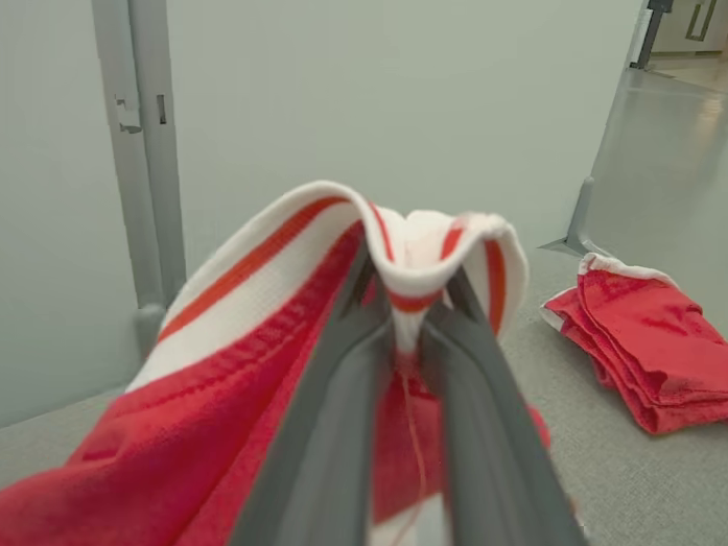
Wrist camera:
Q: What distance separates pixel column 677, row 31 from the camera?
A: Pixel column 677, row 31 sits about 378.5 cm away.
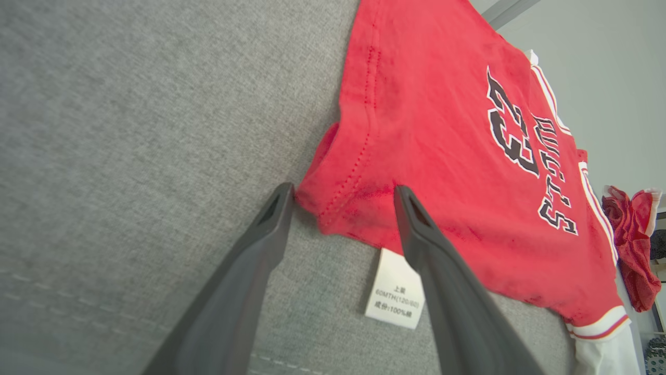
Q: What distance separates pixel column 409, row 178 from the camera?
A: Pixel column 409, row 178 sits about 13.2 cm away.
